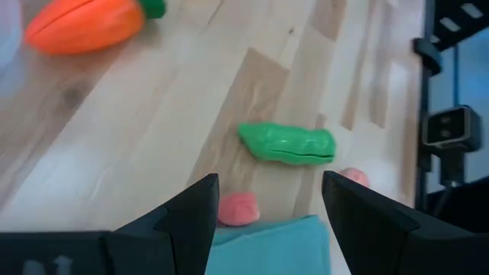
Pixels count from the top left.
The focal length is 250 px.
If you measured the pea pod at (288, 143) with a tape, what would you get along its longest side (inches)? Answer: roughly 3.3 inches
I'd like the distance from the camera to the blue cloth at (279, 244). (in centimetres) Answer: roughly 17.6 centimetres
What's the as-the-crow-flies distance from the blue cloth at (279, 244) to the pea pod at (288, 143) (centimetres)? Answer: roughly 7.4 centimetres
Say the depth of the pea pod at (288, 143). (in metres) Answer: roughly 0.194 metres
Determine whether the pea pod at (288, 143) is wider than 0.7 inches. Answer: yes
